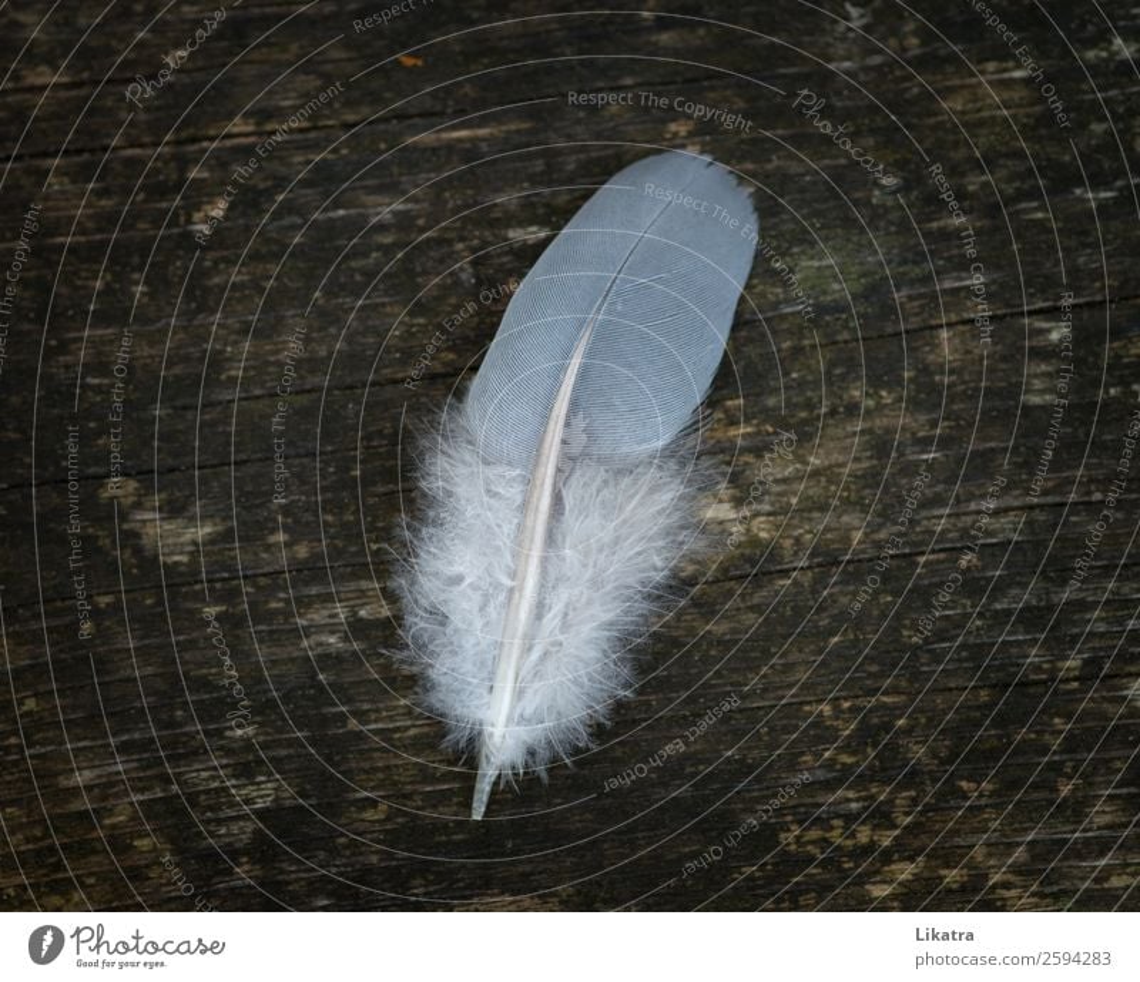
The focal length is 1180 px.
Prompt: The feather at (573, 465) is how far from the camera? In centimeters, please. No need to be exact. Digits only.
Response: 11

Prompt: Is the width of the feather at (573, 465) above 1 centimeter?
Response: Yes.

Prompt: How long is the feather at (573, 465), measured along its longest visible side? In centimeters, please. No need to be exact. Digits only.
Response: 6

